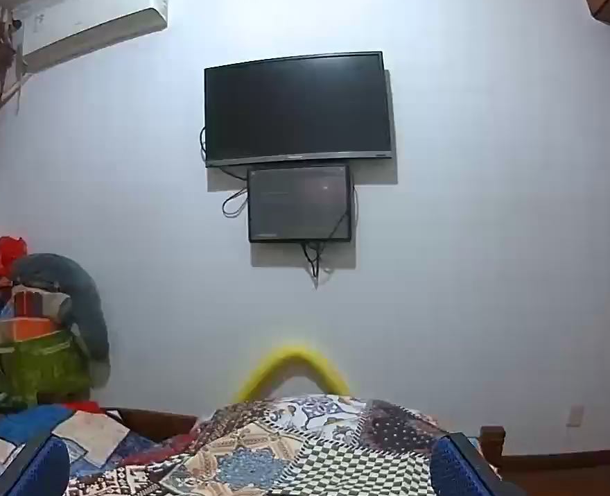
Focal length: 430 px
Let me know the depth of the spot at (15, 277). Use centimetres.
171 centimetres
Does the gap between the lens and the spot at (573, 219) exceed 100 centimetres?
Yes
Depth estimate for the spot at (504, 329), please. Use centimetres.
156 centimetres
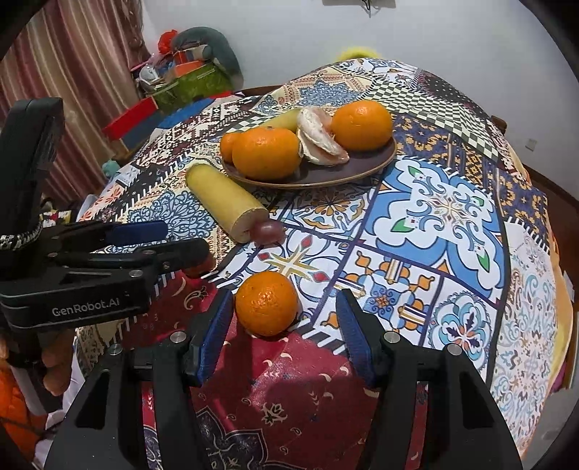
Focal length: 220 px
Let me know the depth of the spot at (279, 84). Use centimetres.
133 centimetres
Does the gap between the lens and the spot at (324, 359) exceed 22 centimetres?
No
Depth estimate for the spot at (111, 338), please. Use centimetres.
13 centimetres
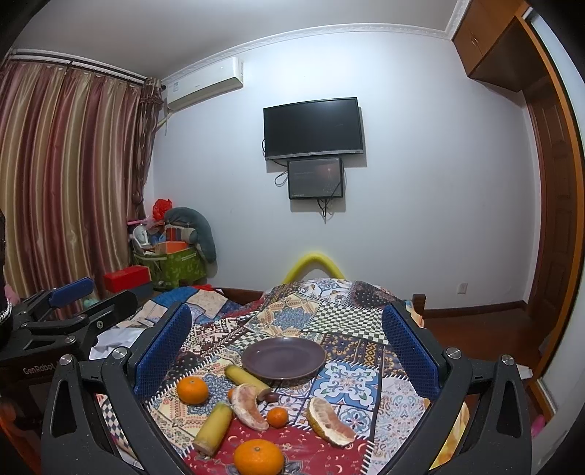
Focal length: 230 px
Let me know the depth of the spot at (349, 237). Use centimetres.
162 centimetres
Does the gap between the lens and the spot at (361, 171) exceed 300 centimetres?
No
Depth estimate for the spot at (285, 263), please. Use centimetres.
180 centimetres
